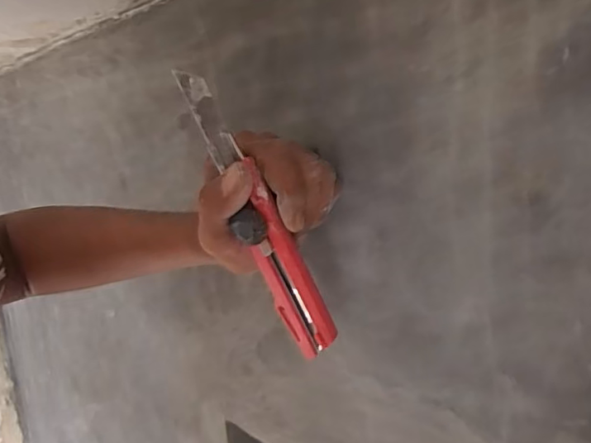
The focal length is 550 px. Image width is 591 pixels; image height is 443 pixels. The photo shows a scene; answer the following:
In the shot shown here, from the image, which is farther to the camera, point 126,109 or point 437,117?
point 126,109

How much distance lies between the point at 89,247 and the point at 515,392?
320 millimetres

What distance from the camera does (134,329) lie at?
637mm

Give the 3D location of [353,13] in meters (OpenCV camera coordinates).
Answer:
(0.033, -0.118, 0.310)

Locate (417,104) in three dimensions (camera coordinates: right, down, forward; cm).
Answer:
(6.4, -6.2, 29.0)

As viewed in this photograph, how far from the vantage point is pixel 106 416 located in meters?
0.78

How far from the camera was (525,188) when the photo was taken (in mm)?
256

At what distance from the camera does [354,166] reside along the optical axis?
330mm

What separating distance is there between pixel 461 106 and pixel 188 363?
0.39 metres

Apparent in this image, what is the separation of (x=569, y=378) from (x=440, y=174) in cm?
11.5

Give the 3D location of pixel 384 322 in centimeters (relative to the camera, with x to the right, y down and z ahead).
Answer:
(5.5, 6.2, 33.7)

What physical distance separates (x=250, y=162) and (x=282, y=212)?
0.03 meters

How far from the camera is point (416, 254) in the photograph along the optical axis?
311 mm

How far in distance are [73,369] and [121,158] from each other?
424 millimetres

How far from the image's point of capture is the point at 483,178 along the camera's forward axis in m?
0.27

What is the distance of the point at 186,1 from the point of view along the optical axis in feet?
1.40

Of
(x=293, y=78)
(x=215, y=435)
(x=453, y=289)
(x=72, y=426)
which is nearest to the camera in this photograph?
(x=453, y=289)

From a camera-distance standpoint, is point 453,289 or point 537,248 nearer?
point 537,248

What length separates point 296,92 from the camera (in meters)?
0.35

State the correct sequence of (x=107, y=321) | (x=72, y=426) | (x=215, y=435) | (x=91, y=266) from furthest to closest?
1. (x=72, y=426)
2. (x=107, y=321)
3. (x=215, y=435)
4. (x=91, y=266)

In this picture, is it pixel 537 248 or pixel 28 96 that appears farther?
pixel 28 96

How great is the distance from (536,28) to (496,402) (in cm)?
18.5

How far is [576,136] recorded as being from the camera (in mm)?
234
